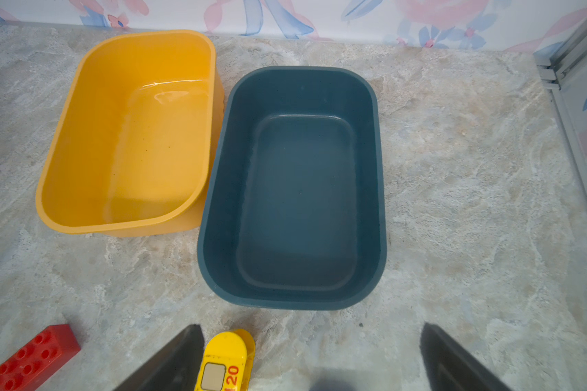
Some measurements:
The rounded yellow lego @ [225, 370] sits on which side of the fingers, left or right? left
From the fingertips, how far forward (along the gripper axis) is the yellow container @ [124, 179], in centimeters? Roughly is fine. approx. 22 cm
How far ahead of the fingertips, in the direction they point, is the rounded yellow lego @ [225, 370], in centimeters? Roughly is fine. approx. 6 cm
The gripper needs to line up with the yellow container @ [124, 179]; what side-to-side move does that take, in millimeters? 234 mm left
